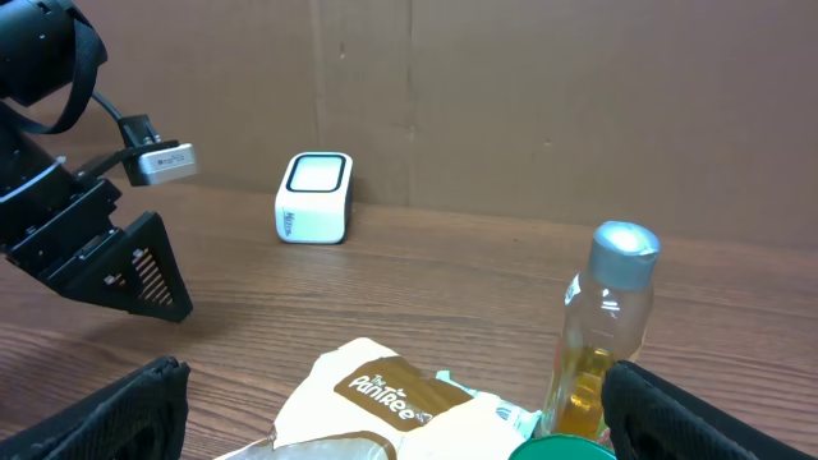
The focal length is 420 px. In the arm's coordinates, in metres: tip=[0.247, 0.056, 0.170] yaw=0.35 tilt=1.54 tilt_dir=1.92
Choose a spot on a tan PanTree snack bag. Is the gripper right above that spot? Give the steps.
Tan PanTree snack bag: pixel (398, 396)
Going straight down, the gripper lands: below the picture
Error right in the picture ≈ -0.004 m
Error up in the picture ≈ 0.108 m
Picture right, in the arm's axes = (cos(yaw), sin(yaw)) = (cos(0.35), sin(0.35)) = (0.939, 0.343)
Picture up, in the arm's axes = (-sin(yaw), cos(yaw)) = (-0.343, 0.939)
Move = error right · picture right + error up · picture up = -0.004 · (0.939, 0.343) + 0.108 · (-0.343, 0.939) = (-0.041, 0.100) m
Target = tip + move = (0.247, 0.056) + (-0.041, 0.100) = (0.206, 0.156) m
Distance to move = √((-0.041)² + 0.100²) = 0.108 m
Lined up (within 0.02 m)? 0.108 ≥ 0.02, so no
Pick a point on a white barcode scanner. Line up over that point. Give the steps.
White barcode scanner: pixel (315, 198)
Going straight down, the gripper lands: below the picture
Error right in the picture ≈ -0.116 m
Error up in the picture ≈ 0.415 m
Picture right, in the arm's axes = (cos(yaw), sin(yaw)) = (cos(0.35), sin(0.35)) = (0.939, 0.343)
Picture up, in the arm's axes = (-sin(yaw), cos(yaw)) = (-0.343, 0.939)
Move = error right · picture right + error up · picture up = -0.116 · (0.939, 0.343) + 0.415 · (-0.343, 0.939) = (-0.251, 0.350) m
Target = tip + move = (0.247, 0.056) + (-0.251, 0.350) = (-0.004, 0.406) m
Distance to move = √((-0.251)² + 0.350²) = 0.431 m
Lined up already (within 0.02 m)? 0.431 ≥ 0.02, so no
